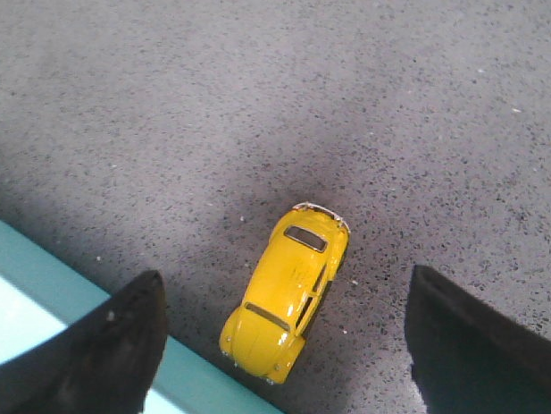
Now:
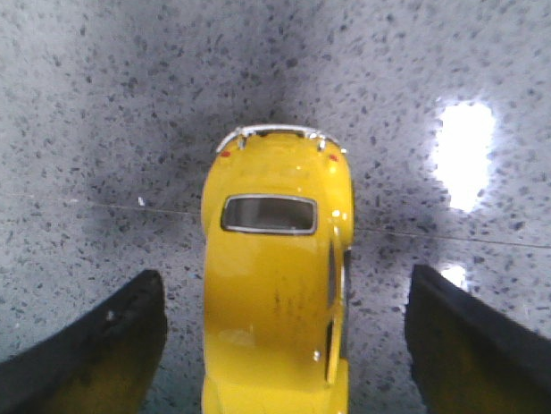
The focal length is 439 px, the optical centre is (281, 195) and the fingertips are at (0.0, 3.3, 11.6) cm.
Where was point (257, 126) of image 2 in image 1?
[315, 205]
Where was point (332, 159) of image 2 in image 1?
[342, 232]
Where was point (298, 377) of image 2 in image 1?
[285, 316]
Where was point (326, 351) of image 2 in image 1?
[302, 311]
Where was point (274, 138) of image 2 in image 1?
[320, 212]
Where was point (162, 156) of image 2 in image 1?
[263, 201]
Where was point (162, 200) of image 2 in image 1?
[251, 222]
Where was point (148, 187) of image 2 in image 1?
[249, 213]
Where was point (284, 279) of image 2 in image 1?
[301, 263]
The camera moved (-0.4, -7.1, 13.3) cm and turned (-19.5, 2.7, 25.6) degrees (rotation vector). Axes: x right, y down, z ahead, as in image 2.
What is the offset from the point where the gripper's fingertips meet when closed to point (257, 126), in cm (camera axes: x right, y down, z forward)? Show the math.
Same point in image 1: (315, 205)
Lens distortion: small
Corrected for the turn = (315, 205) rotated by (19.5, -2.7, -25.6) degrees = (263, 44)
Shift in y = 44 - 126 = -82 px
Pixels from centre = 44 - 195 = -151 px
Depth = (focal length * move down - pixels from centre * move ahead) / shift = (439 * (-7.1) - (-151) * 13.3) / (-82) = (-3116.9 - (-2008.3)) / (-82) = -1108.6 / (-82) = 13.5 cm
Right of the camera = (x - centre x) * depth / focal length = (257 - 281) * 13.5 / 439 = -0.7 cm
Down from the camera = (y - centre y) * depth / focal length = (126 - 195) * 13.5 / 439 = -2.1 cm
Offset = (right, down, depth) - fingertips = (-0.7, -2.1, 13.5) - (0.0, 3.3, 11.6) = (-0.7, -5.4, 1.9) cm
Would closing now pinch that exact spot? no
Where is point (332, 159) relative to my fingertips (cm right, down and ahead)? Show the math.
Same point in image 1: (342, 232)
Lens distortion: small
Corrected for the turn = (342, 232) rotated by (19.5, -2.7, -25.6) degrees = (300, 58)
Shift in y = 58 - 159 = -101 px
Pixels from centre = 58 - 195 = -137 px
Depth = (focal length * move down - pixels from centre * move ahead) / shift = (439 * (-7.1) - (-137) * 13.3) / (-101) = (-3116.9 - (-1822.1)) / (-101) = -1294.8 / (-101) = 12.8 cm
Right of the camera = (x - centre x) * depth / focal length = (332 - 281) * 12.8 / 439 = 1.5 cm
Down from the camera = (y - centre y) * depth / focal length = (159 - 195) * 12.8 / 439 = -1.0 cm
Offset = (right, down, depth) - fingertips = (1.5, -1.0, 12.8) - (0.0, 3.3, 11.6) = (1.5, -4.3, 1.2) cm
Would closing now pinch that exact spot? no
